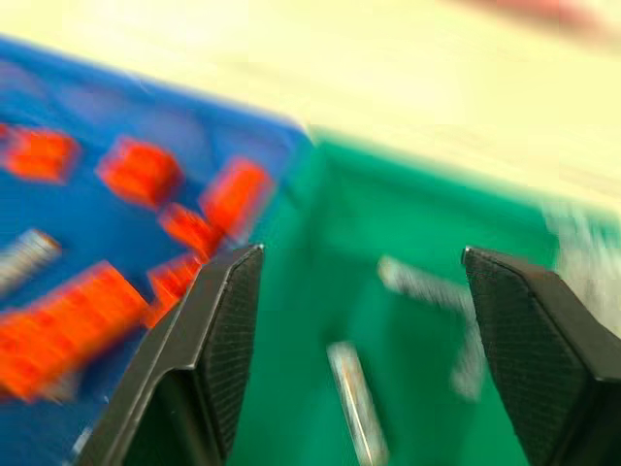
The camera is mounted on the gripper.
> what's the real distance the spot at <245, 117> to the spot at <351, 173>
0.069 meters
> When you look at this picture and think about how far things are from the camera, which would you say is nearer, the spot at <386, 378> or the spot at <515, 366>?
The spot at <515, 366>
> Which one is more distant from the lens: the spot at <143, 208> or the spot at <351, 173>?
The spot at <143, 208>
